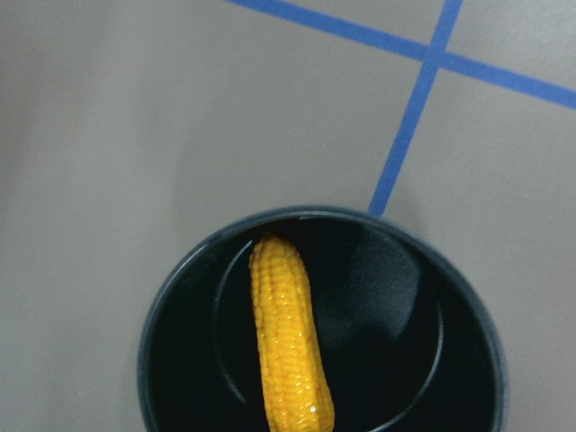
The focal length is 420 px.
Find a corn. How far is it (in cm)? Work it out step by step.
Pixel: (299, 405)
Opposite edges: (257, 337), (315, 330)
Apparent span = sqrt((315 - 257)**2 + (337 - 330)**2) = 58 px
True span ~ 3.4 cm
Distance = focal length * true span / apparent span = 420 * 3.4 / 58 = 24.6 cm
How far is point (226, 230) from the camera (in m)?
0.192
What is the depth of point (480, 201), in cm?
25.9
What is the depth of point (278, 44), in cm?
26.8
